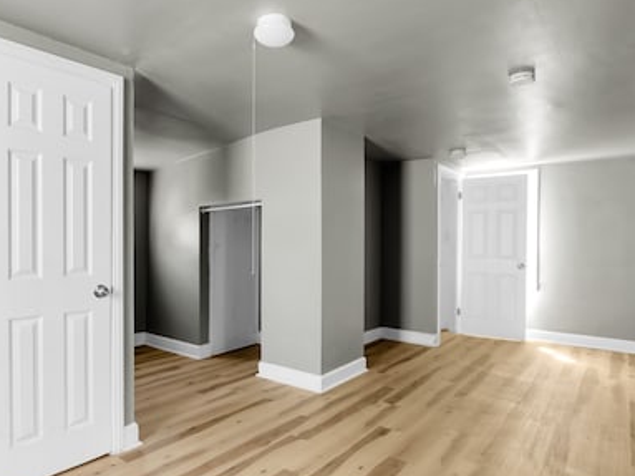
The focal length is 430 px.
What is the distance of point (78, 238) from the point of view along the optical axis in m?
2.27

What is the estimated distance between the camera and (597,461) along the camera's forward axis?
2669 mm

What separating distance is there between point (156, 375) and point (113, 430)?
64.7 inches

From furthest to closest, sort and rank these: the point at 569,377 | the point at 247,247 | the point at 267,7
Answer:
the point at 247,247, the point at 569,377, the point at 267,7

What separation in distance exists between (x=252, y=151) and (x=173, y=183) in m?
1.42

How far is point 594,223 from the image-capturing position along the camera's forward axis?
5.68m

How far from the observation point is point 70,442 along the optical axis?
217cm

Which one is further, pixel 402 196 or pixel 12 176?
pixel 402 196

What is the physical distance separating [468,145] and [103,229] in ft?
12.6

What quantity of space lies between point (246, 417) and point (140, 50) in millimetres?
2516

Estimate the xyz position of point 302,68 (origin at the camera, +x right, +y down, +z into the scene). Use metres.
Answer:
(-0.11, -1.03, 2.69)

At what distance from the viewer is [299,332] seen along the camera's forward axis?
3.77m

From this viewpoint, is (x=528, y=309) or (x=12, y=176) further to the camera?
(x=528, y=309)

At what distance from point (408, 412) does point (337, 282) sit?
4.02ft

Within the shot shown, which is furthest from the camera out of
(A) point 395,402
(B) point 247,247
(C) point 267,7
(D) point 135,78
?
(B) point 247,247

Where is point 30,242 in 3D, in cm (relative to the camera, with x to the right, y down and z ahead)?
(-151, 3, 207)

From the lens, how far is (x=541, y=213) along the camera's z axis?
598 cm

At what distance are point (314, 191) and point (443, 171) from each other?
2.83 m

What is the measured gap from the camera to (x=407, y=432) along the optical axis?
2940 mm

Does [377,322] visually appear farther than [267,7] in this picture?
Yes

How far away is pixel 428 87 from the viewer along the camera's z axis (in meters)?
3.05

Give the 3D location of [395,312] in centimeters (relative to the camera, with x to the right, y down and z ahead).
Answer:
(101, 103, 588)

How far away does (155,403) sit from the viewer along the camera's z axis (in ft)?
10.6
